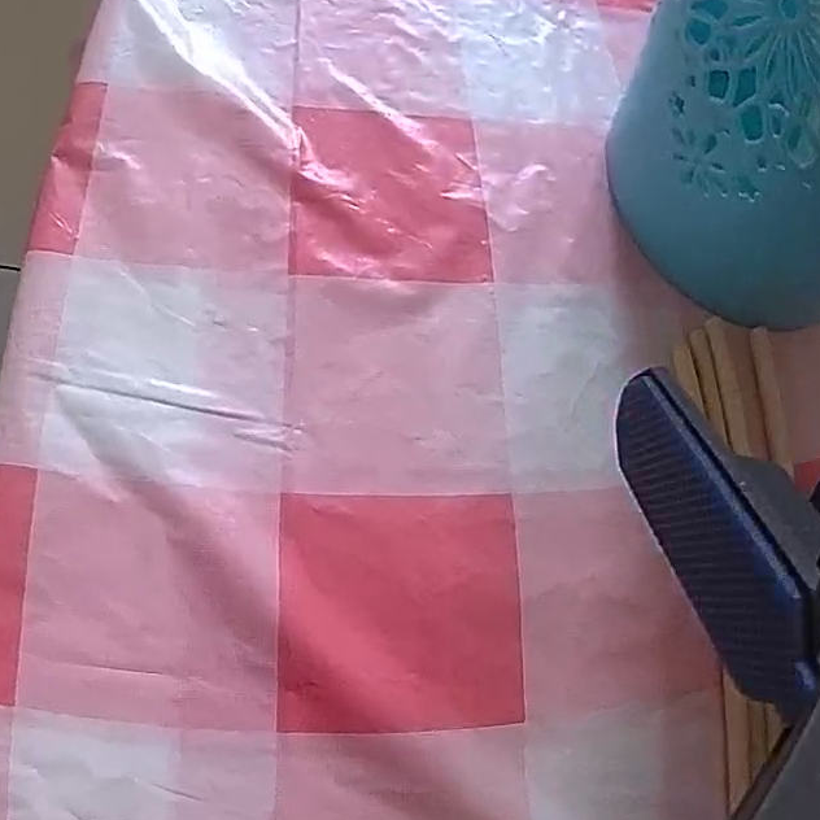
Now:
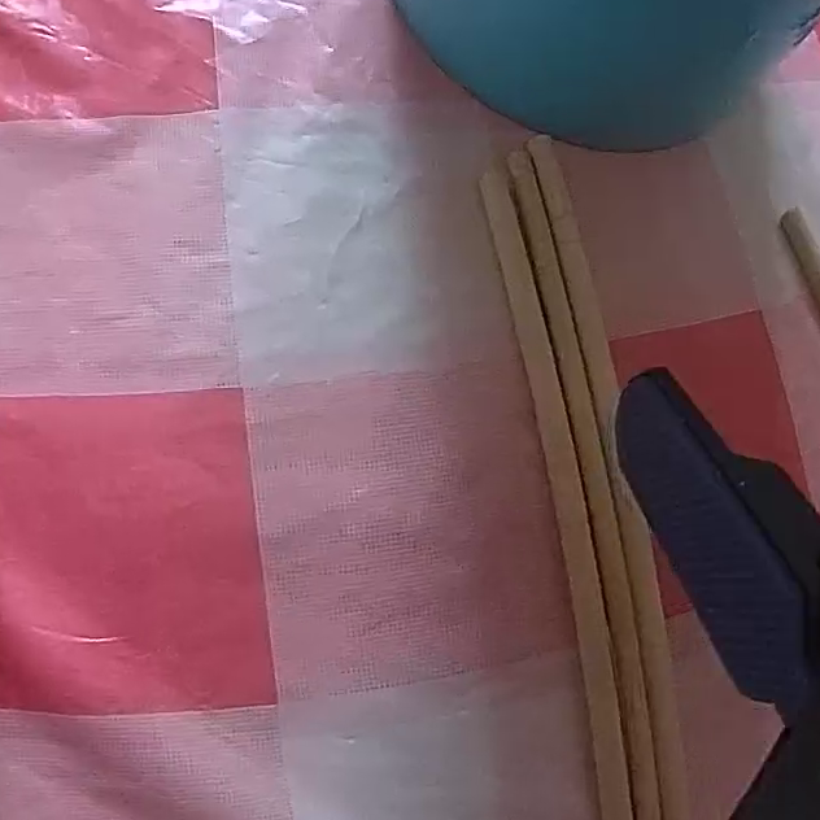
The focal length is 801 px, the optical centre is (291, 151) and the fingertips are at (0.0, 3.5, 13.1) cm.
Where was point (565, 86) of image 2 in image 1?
[740, 283]
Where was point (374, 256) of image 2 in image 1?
[602, 402]
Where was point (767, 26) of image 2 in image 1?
out of view
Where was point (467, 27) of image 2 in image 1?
[677, 234]
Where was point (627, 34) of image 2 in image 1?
[796, 254]
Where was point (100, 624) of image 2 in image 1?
[403, 665]
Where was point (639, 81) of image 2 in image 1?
[795, 284]
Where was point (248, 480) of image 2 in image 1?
[514, 561]
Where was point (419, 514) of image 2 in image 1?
[627, 588]
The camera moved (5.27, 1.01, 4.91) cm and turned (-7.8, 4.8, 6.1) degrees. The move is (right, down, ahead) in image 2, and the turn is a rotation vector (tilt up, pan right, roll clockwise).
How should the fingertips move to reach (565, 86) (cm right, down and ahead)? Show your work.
In image 1: (740, 283)
Lens distortion: too large to triangulate
Depth ≈ 15.1 cm
Right of the camera ≈ 5.4 cm
Down from the camera ≈ -1.3 cm
Offset = (right, down, depth) − fingertips = (5.4, -1.3, 15.1) − (0.0, 3.5, 13.1) = (5.4, -4.8, 2.0) cm
Between the fingers? no
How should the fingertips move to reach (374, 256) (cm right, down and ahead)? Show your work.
In image 1: (602, 402)
Lens distortion: too large to triangulate
Depth ≈ 15.0 cm
Right of the camera = (x − centre x) × depth ÷ focal length = (374 − 291) × 15.0 ÷ 801 = 1.6 cm
Down from the camera = (y − centre y) × depth ÷ focal length = (256 − 151) × 15.0 ÷ 801 = 2.0 cm
Offset = (right, down, depth) − fingertips = (1.6, 2.0, 15.0) − (0.0, 3.5, 13.1) = (1.6, -1.5, 1.9) cm
Between the fingers? no
